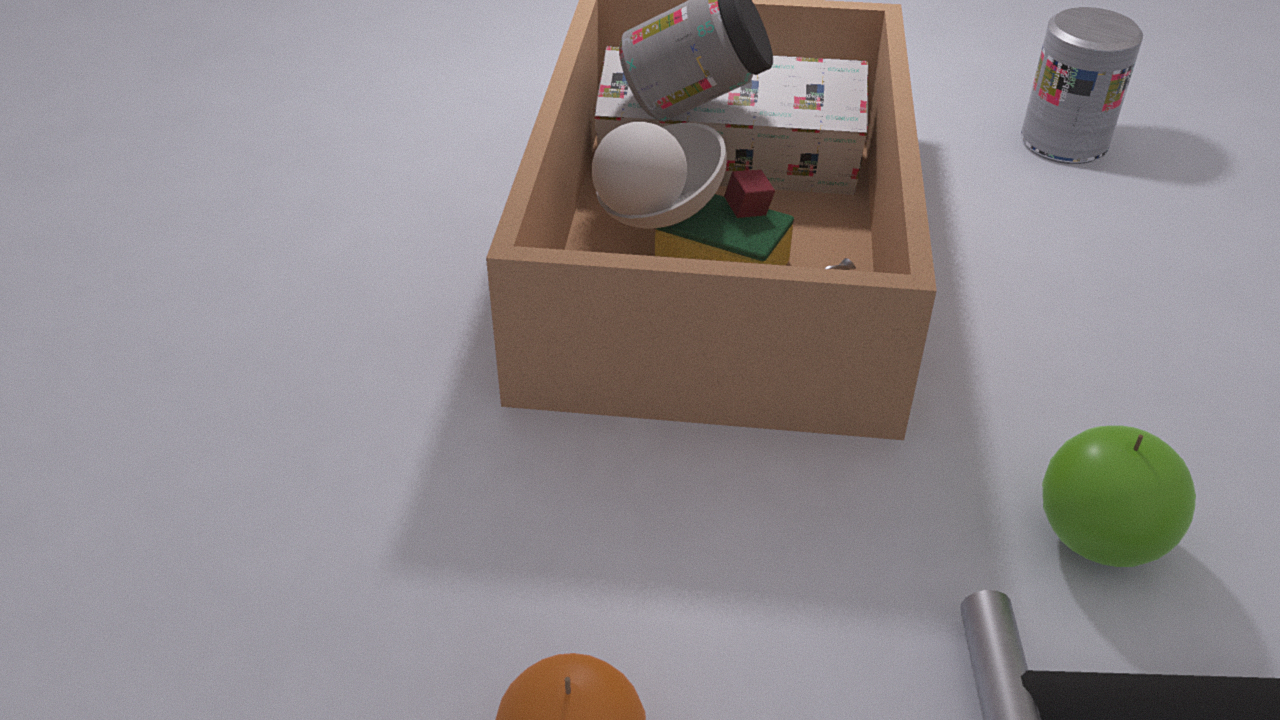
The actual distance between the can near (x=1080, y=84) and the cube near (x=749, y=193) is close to 31.5 centimeters.
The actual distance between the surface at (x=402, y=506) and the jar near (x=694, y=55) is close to 37.5 centimeters.
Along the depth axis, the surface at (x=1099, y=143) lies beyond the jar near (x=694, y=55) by 15.0 centimeters.
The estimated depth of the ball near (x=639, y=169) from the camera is 78.8 centimeters.
